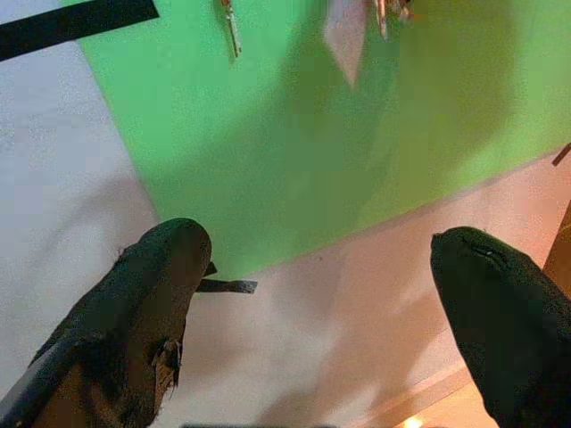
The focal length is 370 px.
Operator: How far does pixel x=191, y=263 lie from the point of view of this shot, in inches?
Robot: 3.4
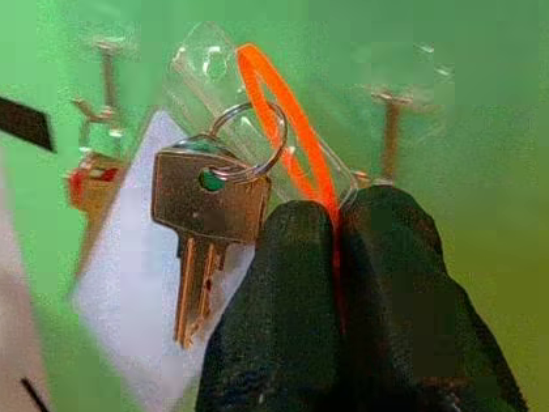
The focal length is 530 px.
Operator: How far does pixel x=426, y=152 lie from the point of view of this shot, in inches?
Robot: 5.2
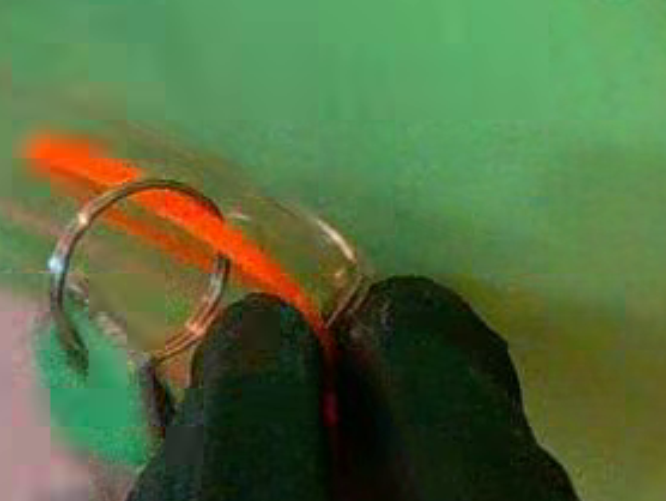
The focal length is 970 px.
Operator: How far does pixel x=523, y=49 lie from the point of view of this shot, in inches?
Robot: 3.1
